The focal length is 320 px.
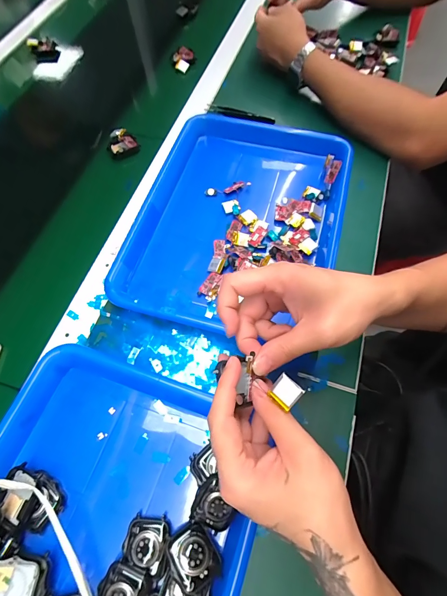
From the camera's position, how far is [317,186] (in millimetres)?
476

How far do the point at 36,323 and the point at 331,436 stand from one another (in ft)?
2.13

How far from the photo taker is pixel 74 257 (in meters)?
0.67

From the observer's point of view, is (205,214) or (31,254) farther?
(31,254)

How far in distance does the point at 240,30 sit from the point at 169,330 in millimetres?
804

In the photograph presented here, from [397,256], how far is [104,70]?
1.17 metres

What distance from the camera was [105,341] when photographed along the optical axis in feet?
1.19

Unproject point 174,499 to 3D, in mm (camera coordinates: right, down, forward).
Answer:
(-45, 186, 292)

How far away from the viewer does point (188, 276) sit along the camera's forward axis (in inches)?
15.53

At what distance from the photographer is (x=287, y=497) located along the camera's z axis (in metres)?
0.19

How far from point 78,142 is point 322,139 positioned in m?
0.97

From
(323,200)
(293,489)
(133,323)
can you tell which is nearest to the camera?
(293,489)

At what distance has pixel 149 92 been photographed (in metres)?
1.19

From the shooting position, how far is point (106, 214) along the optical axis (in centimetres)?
60.5

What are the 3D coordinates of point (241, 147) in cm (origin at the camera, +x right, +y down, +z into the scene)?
(2.7, -23.3, 49.1)

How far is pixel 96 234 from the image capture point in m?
0.64

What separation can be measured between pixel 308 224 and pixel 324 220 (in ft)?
0.08

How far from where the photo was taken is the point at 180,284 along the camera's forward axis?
0.39 meters

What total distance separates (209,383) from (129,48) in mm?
1223

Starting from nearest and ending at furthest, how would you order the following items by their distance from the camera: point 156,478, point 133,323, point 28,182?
1. point 156,478
2. point 133,323
3. point 28,182

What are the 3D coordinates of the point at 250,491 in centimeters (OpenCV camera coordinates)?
(1.6, 11.7, 19.3)

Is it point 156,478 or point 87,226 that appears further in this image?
point 87,226

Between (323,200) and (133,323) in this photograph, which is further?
(323,200)
